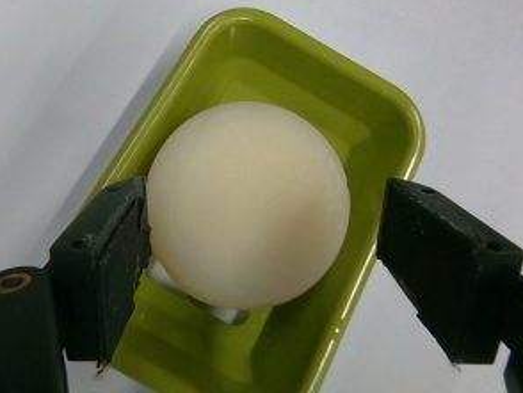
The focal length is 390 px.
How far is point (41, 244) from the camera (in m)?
0.149
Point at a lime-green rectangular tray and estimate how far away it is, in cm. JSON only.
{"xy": [251, 59], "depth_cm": 15.3}
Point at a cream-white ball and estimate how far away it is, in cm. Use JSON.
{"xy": [248, 192], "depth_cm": 11.4}
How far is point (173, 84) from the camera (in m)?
0.130
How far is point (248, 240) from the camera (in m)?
0.113
